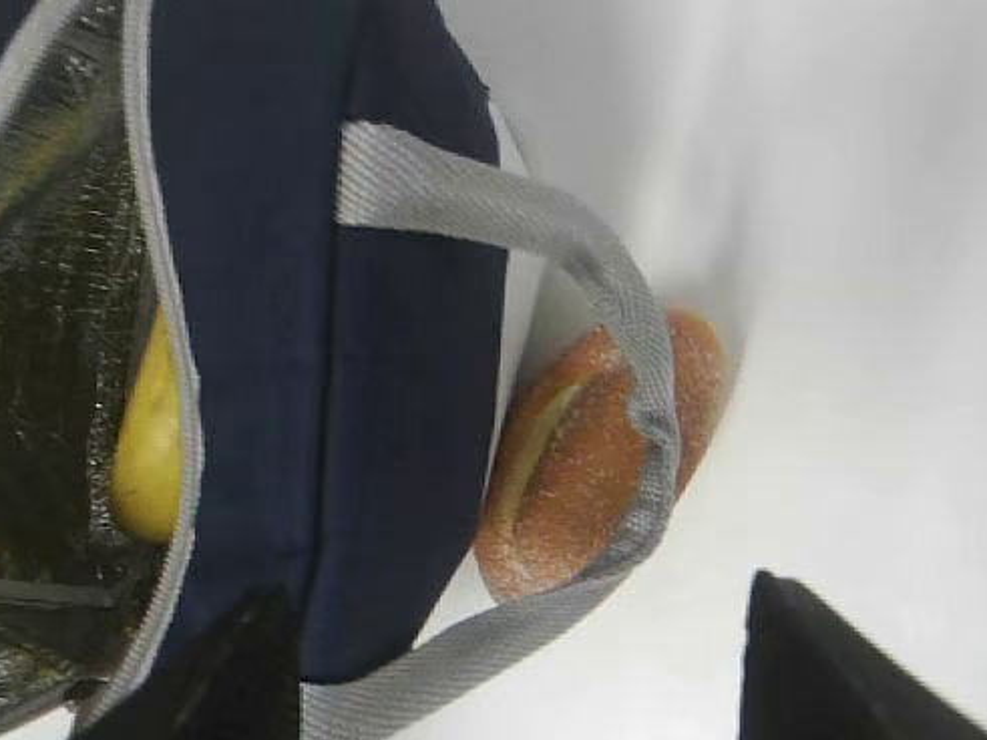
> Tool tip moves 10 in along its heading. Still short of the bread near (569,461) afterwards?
No.
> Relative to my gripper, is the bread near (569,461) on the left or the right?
Right.
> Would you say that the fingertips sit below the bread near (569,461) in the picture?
Yes.
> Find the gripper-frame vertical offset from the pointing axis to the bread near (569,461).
2.0 in down.
